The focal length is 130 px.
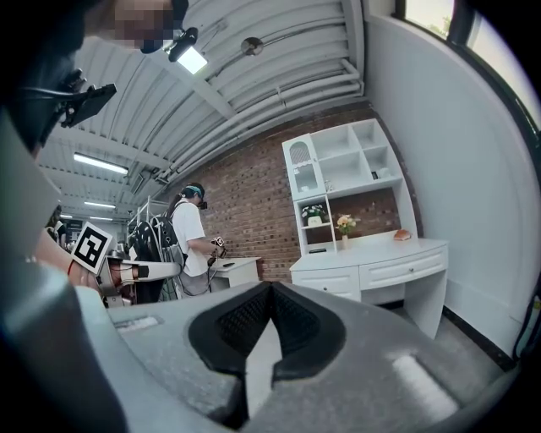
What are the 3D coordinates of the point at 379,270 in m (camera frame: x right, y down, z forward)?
(0.580, 0.282, 0.536)

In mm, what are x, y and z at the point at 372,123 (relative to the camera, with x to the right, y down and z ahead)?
(1017, -948, 903)

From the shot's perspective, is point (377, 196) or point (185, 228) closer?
point (185, 228)

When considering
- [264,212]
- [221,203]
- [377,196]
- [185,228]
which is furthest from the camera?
[221,203]

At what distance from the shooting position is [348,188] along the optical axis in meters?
0.964

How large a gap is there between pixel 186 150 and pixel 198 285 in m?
2.715

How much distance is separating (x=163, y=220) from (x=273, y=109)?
1762mm

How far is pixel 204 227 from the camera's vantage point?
2.079 metres

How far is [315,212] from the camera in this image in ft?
3.604

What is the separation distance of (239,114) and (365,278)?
2.103 metres

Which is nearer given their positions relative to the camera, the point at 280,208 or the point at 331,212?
the point at 331,212

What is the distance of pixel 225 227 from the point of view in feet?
6.132

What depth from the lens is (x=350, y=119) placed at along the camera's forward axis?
1.266 meters

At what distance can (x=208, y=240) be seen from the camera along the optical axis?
200.2 centimetres

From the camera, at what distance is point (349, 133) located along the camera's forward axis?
1.028 metres

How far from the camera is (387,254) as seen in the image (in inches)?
23.58

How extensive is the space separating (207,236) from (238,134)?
1.745m
